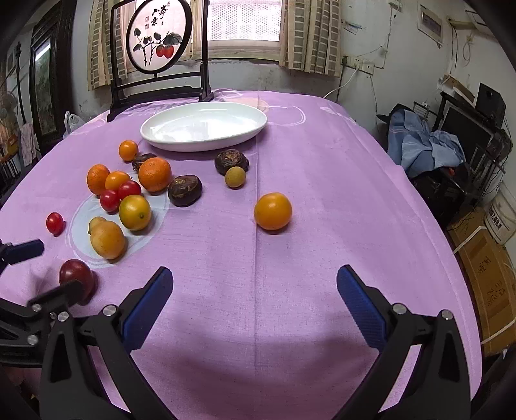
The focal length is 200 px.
> Tell me if the small yellow fruit seen at (235, 175) is wider than 4.3 cm. (yes/no)
no
> How far off is the small yellow fruit seen at (235, 175) from the white plate seen at (199, 126)?
22.3 cm
> depth check: the small yellow fruit seen at (235, 175) vs the white plate seen at (199, 126), which is farther
the white plate
